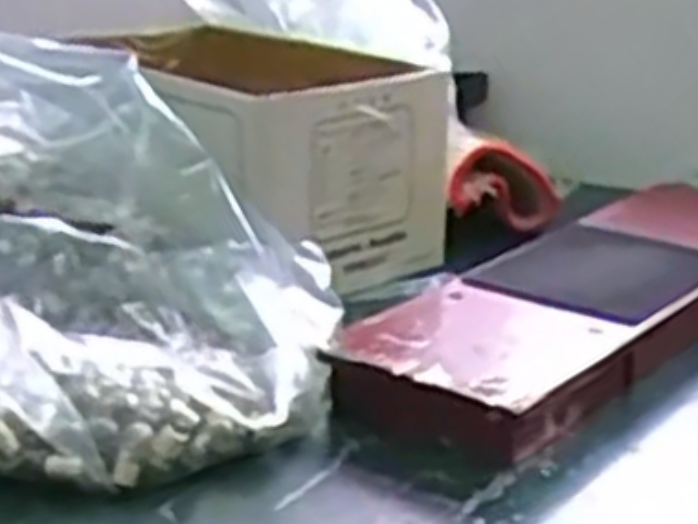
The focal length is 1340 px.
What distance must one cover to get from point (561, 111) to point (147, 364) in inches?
19.65

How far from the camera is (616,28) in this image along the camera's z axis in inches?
33.96

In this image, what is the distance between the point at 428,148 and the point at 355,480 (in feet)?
0.72

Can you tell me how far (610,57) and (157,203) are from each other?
417mm

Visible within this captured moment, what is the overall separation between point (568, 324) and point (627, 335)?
0.02m

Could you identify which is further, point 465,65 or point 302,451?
point 465,65

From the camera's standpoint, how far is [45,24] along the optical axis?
782 mm

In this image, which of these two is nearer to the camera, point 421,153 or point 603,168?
point 421,153

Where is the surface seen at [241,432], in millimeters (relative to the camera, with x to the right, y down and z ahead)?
(-35, 56, 439)

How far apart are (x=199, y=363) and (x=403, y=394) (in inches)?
2.81

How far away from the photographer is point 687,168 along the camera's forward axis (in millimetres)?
939

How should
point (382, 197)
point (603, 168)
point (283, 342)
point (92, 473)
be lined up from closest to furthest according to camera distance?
point (92, 473)
point (283, 342)
point (382, 197)
point (603, 168)

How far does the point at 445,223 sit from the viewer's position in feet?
2.08

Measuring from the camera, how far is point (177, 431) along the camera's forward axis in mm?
424

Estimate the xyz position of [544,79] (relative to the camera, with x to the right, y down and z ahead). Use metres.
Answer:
(0.122, -0.114, 0.844)

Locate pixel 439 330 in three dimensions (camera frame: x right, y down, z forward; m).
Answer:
(0.033, 0.025, 0.489)

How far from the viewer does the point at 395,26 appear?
2.416ft

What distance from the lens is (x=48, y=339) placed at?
1.364ft

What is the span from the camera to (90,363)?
419 millimetres

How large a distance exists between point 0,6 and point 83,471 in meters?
0.39

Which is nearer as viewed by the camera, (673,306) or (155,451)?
(155,451)

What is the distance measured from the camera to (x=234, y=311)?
0.53 meters

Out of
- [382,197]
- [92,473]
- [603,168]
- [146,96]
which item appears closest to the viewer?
[92,473]
